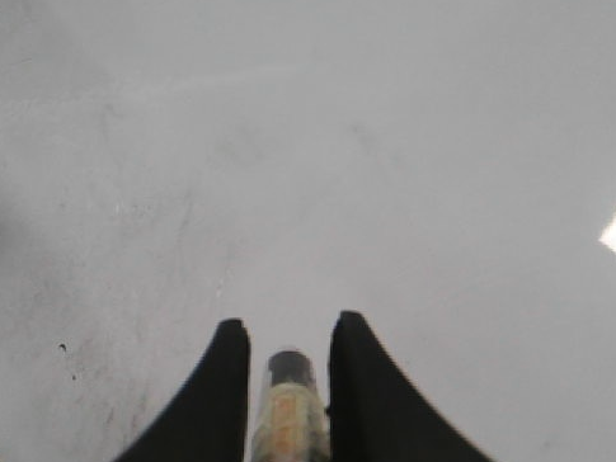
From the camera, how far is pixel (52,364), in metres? 0.326 m.
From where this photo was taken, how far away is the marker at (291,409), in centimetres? 9.8 cm.
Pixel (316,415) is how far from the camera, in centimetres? 9.6 cm.
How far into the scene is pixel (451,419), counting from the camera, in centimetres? 27.2 cm.
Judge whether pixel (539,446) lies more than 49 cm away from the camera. No.
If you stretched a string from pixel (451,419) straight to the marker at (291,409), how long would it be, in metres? 0.192 m.
